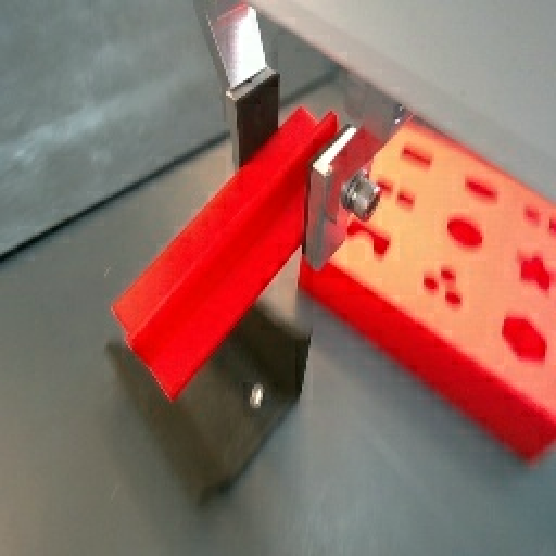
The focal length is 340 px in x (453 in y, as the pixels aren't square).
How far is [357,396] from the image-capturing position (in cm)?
29.5

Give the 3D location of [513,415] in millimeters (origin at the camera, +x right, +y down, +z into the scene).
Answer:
(188, 81, 261)

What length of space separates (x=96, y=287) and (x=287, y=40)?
42.9 cm

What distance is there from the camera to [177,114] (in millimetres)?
452

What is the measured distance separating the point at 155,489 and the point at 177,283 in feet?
0.593

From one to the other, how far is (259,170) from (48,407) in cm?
25.2

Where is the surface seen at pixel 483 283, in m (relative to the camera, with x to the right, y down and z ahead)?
(0.190, 0.004, 0.302)

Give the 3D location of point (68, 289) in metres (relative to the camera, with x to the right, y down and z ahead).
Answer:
(-0.204, 0.009, 0.338)

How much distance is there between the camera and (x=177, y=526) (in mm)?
237

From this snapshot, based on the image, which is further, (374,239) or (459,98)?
(374,239)

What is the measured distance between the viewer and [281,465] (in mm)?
262

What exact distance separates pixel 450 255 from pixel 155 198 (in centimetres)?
33.2

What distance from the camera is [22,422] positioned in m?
0.268

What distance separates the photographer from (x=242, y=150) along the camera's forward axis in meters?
0.142

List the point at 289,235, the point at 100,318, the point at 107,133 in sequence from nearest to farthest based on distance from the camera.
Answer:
the point at 289,235 → the point at 100,318 → the point at 107,133

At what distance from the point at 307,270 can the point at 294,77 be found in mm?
336

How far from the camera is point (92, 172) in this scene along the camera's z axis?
39.5 centimetres

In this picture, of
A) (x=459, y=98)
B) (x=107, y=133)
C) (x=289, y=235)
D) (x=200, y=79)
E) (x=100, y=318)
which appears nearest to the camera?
(x=459, y=98)

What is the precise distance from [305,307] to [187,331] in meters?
0.225

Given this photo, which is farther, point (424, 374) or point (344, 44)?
point (424, 374)

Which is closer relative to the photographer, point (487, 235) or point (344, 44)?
point (344, 44)

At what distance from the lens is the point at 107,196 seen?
40.2 cm

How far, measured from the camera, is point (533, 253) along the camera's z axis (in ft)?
1.074
